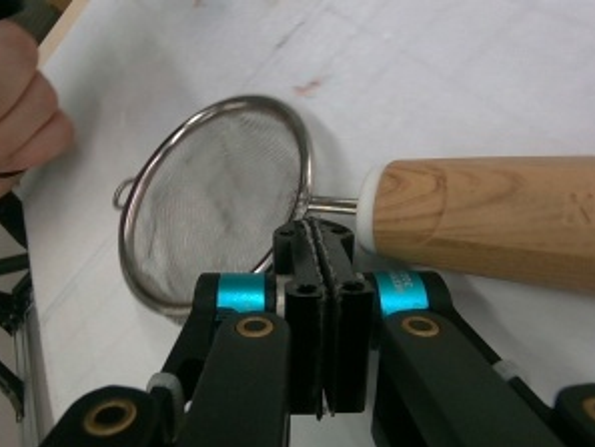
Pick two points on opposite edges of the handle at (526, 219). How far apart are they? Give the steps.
Physical size ≈ 2.2 cm
Edges: (526, 159), (526, 281)
Size in pixels = 281 - 159 = 122 px
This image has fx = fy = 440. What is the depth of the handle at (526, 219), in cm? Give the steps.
Depth = focal length · physical size / size in pixels = 440 · 2.2 / 122 = 7.9 cm
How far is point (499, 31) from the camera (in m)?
0.106
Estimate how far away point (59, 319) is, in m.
0.177
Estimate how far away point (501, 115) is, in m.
0.098
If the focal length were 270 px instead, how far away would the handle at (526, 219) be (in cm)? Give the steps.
Depth = focal length · physical size / size in pixels = 270 · 2.2 / 122 = 4.9 cm
